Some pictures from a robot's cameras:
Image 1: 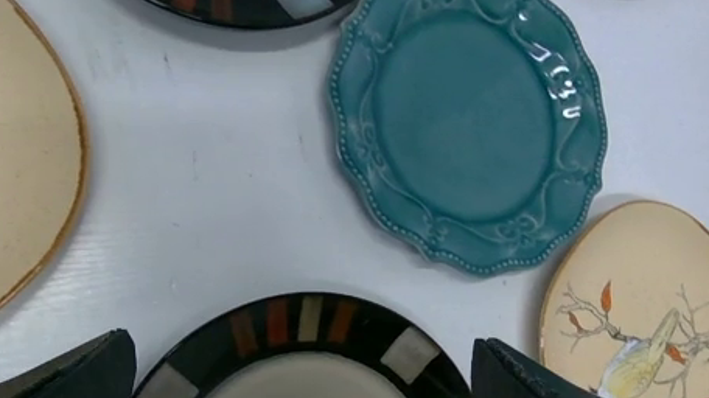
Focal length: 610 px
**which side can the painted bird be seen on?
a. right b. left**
a

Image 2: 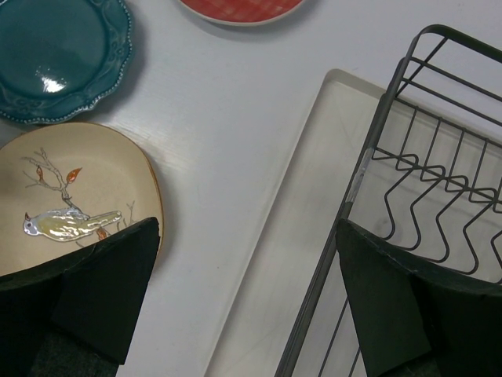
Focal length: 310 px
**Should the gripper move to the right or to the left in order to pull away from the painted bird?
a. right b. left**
a

